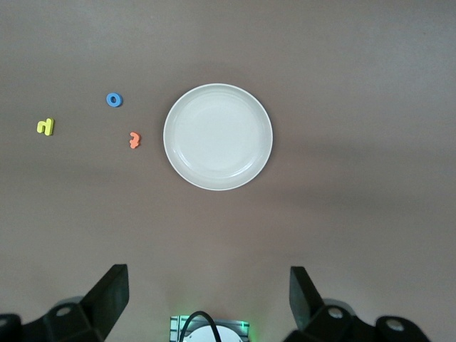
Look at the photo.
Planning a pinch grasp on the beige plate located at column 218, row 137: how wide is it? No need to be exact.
The beige plate located at column 218, row 137: about 0.20 m.
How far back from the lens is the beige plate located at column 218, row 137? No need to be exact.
Close to 0.52 m.
